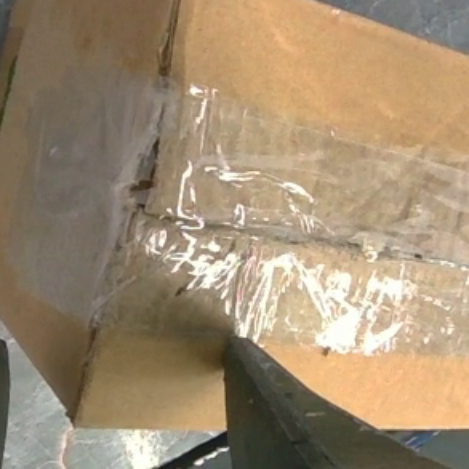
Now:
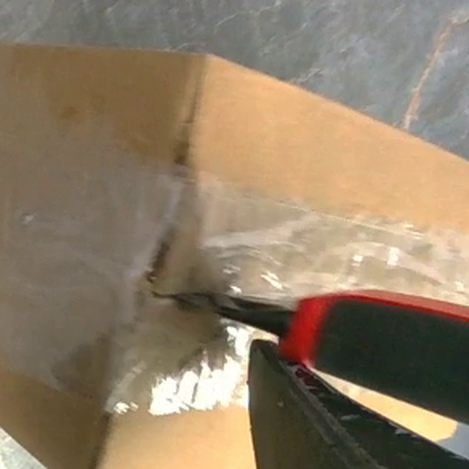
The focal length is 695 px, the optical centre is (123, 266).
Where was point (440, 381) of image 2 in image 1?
moved
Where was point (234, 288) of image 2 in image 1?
moved
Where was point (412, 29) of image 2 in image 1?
out of view
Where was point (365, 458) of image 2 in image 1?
on the gripper
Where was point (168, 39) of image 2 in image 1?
hidden
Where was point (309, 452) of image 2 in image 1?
on the gripper
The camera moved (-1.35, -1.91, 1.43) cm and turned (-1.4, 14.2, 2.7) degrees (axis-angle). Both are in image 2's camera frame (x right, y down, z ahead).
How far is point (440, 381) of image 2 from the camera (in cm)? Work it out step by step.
Match in image 1: it moved, so can't triangulate
Estimated depth ~ 10.9 cm
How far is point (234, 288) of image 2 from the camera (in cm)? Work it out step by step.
Match in image 1: it moved, so can't triangulate
Estimated depth ~ 14.7 cm
